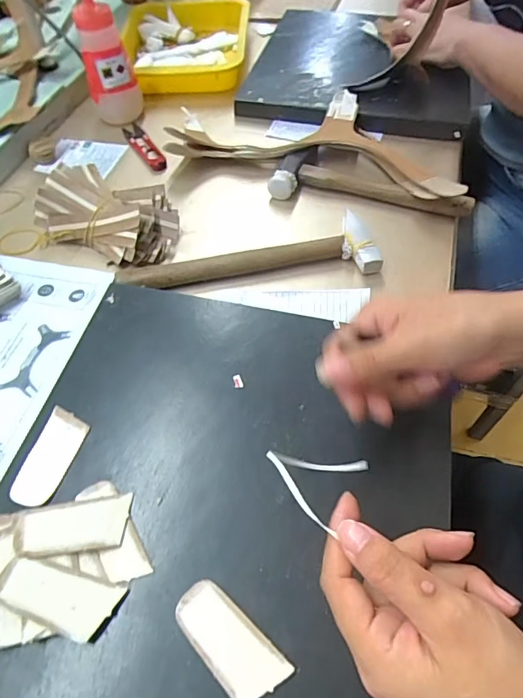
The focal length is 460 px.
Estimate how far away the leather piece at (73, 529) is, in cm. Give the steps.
Endpoints: (14, 535), (127, 520)
Real size ≈ 7.3 cm
Size in pixels = √((127 - 14)² + (535 - 520)²) = 114 px
Depth = focal length · real size / size in pixels = 460 · 7.3 / 114 = 29.5 cm
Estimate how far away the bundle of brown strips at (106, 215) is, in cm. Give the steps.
Endpoints: (35, 195), (179, 237)
Real size ≈ 15.7 cm
Size in pixels = √((179 - 35)² + (237 - 195)²) = 150 px
Depth = focal length · real size / size in pixels = 460 · 15.7 / 150 = 48.1 cm
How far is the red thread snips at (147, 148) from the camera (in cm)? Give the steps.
Endpoints: (125, 127), (164, 171)
Real size ≈ 7.6 cm
Size in pixels = √((164 - 125)² + (171 - 127)²) = 59 px
Depth = focal length · real size / size in pixels = 460 · 7.6 / 59 = 59.3 cm
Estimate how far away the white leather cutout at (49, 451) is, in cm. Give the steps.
Endpoints: (73, 413), (21, 506)
Real size ≈ 7.6 cm
Size in pixels = √((73 - 21)² + (506 - 413)²) = 107 px
Depth = focal length · real size / size in pixels = 460 · 7.6 / 107 = 32.7 cm
